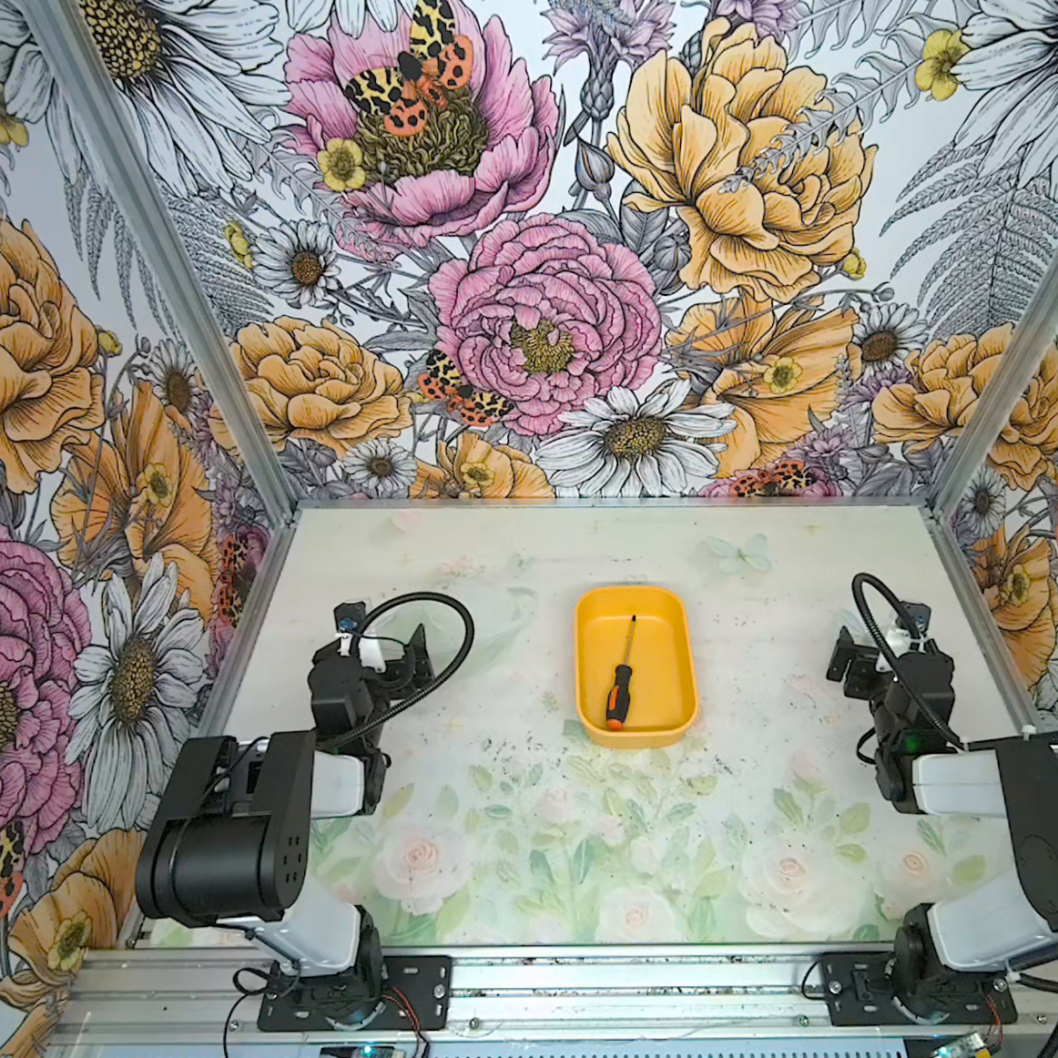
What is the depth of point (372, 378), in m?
1.084
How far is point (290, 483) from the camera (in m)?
1.248
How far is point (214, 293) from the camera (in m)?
0.974
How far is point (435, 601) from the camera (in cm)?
78.7
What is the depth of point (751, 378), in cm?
108.6
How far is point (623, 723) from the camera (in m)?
0.951
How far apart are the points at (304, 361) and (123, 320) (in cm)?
24.8
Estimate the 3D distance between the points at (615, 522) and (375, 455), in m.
0.433
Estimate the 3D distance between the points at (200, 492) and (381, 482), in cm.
30.9
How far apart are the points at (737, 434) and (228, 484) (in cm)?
83.2
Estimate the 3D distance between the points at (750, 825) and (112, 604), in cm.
82.7
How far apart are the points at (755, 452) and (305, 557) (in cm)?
78.8
